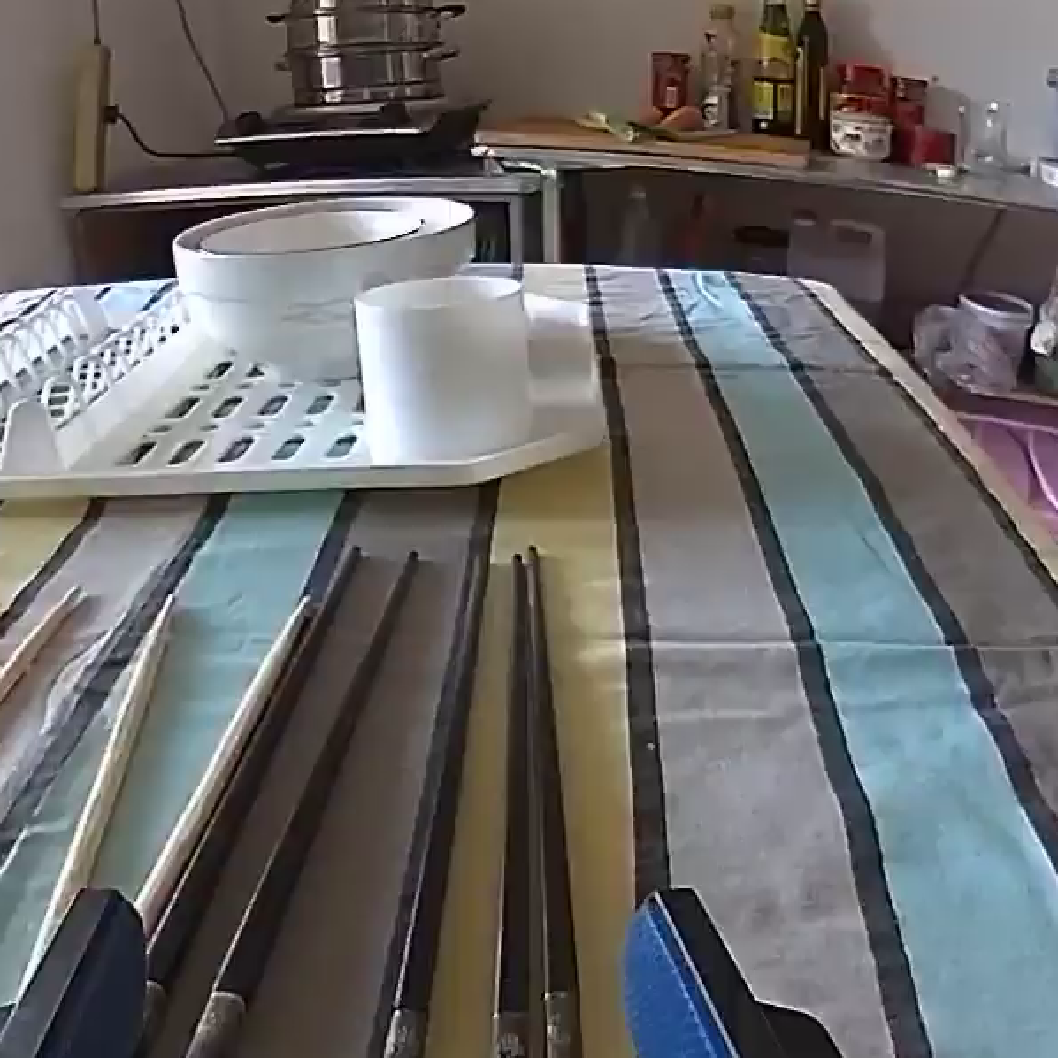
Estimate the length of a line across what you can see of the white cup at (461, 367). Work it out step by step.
Actual size ≈ 6.4 cm
Edge pixels: (364, 377), (529, 361)
Apparent size = √((529 − 364)² + (377 − 361)²) = 166 px
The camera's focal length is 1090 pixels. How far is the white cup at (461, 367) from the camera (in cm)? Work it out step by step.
Distance from the camera = focal length × actual size ÷ apparent size = 1090 × 6.4 ÷ 166 = 42.0 cm
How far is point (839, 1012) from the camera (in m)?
0.194
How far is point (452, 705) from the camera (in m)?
0.292
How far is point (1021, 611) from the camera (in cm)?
31.6
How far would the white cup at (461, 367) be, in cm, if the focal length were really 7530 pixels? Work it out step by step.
Distance from the camera = focal length × actual size ÷ apparent size = 7530 × 6.4 ÷ 166 = 290.3 cm
